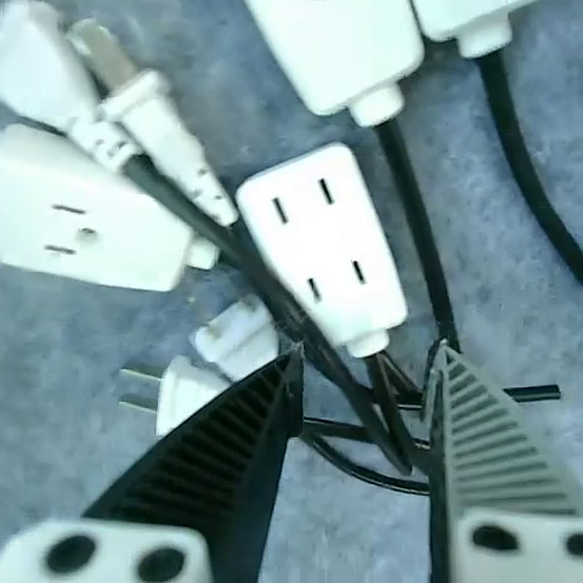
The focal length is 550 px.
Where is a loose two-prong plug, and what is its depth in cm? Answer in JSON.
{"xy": [181, 390], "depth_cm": 16.9}
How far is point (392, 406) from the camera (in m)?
0.166
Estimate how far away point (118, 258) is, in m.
0.134
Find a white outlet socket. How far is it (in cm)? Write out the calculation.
Pixel: (320, 248)
Endpoints: (289, 161), (358, 336)
Size in pixels = √((358 - 289)² + (336 - 161)²) = 188 px
Physical size ≈ 4.8 cm
Distance from the camera = focal length × physical size / size in pixels = 550 × 4.8 / 188 = 14.0 cm
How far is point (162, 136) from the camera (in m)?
0.124
